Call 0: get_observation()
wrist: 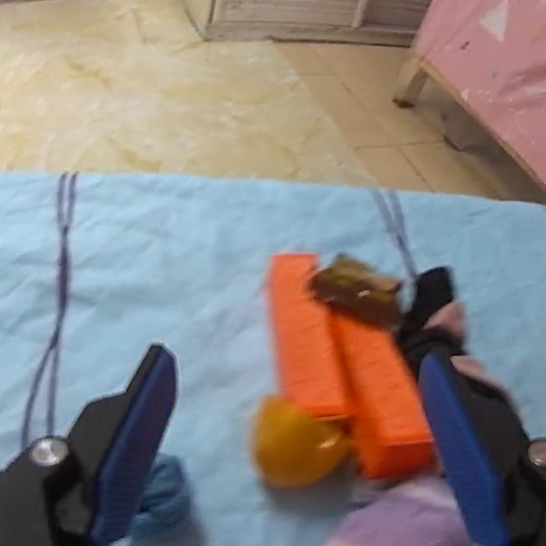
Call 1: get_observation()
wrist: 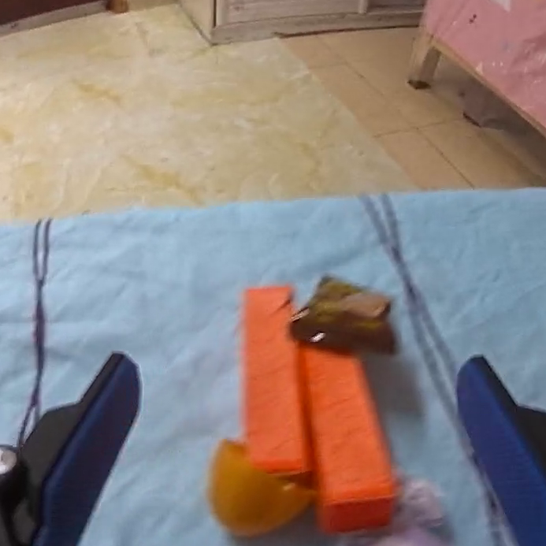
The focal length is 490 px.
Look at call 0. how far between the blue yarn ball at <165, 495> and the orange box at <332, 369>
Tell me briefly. Around 3.4 in, point to point.
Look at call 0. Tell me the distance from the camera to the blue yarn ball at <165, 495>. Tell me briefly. Estimated at 6.0 in.
